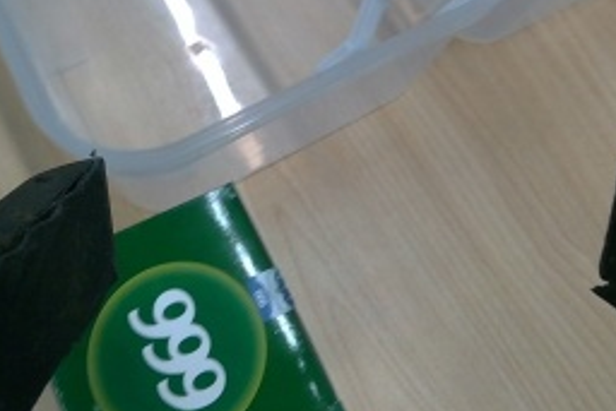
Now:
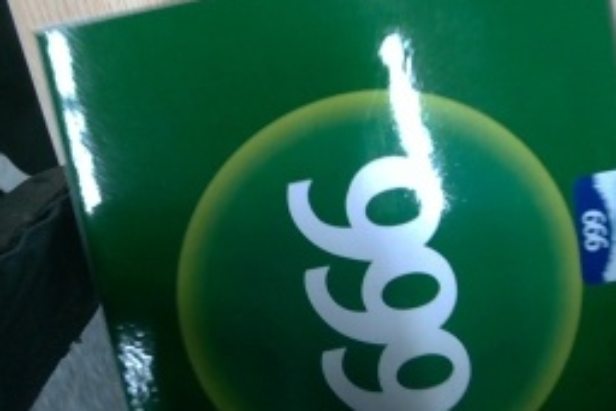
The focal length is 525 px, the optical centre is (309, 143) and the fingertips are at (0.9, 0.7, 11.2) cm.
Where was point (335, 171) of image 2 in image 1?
[147, 301]
